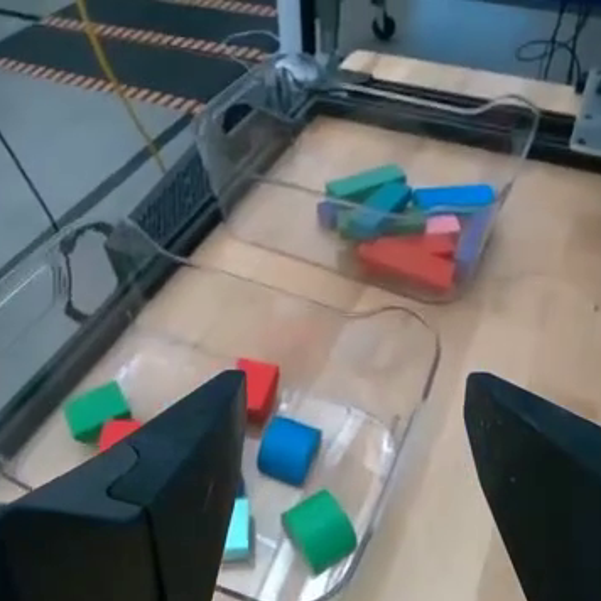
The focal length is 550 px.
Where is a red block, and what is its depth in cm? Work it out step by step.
Pixel: (262, 372)
Edge pixels: (257, 362), (257, 422)
Span in pixels = 422 − 362 = 60 px
True span ≈ 4.1 cm
Distance from the camera = focal length × true span ÷ span in pixels = 550 × 4.1 ÷ 60 = 37.6 cm
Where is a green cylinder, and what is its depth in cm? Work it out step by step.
Pixel: (319, 525)
Edge pixels: (301, 501), (339, 559)
Span in pixels = √((339 − 301)² + (559 − 501)²) = 69 px
True span ≈ 3.7 cm
Distance from the camera = focal length × true span ÷ span in pixels = 550 × 3.7 ÷ 69 = 29.5 cm
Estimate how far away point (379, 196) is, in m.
0.48
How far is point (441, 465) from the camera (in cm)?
34.5
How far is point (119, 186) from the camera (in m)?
2.02
